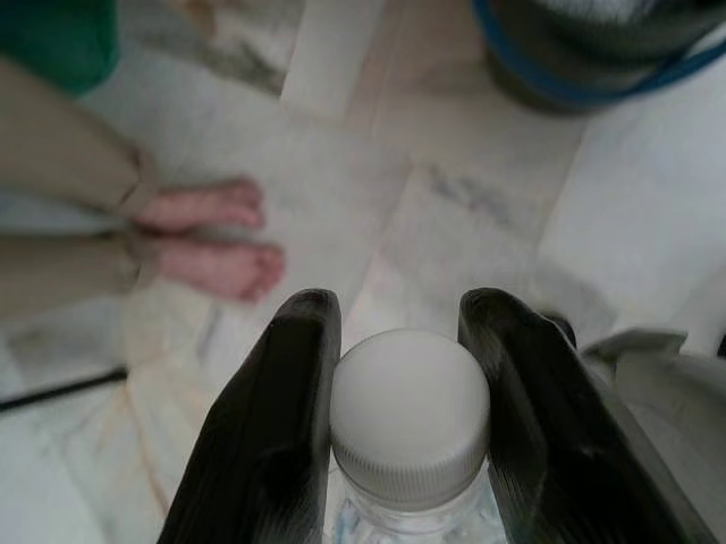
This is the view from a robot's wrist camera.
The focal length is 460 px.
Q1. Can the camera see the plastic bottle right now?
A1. yes

